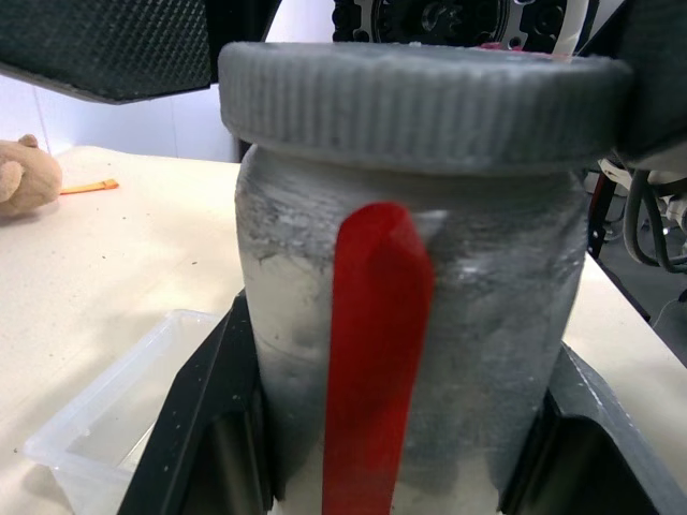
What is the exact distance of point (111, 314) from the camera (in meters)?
0.34

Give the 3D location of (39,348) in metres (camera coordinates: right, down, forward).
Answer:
(-0.218, 0.065, 0.300)

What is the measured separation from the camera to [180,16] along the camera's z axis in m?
0.07

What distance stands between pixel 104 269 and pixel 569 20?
0.42m

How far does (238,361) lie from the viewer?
66 mm

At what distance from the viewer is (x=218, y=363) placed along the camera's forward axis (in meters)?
0.07

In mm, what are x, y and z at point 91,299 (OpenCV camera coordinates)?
(-213, 36, 356)

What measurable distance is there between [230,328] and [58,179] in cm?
51.6

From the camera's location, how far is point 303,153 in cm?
5.6

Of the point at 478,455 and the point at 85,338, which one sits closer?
the point at 478,455

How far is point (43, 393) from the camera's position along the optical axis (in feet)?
0.86

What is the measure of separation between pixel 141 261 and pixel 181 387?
1.314 feet

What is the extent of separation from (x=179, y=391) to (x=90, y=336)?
30.4 cm

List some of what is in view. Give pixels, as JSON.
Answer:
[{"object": "clear plastic box", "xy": [118, 407]}, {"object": "grey ribbed lid", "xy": [424, 97]}, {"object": "silvery-grey jar", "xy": [407, 322]}]

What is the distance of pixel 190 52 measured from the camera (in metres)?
0.07

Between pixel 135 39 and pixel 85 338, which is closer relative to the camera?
pixel 135 39

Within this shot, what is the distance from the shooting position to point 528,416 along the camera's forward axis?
6.1 cm
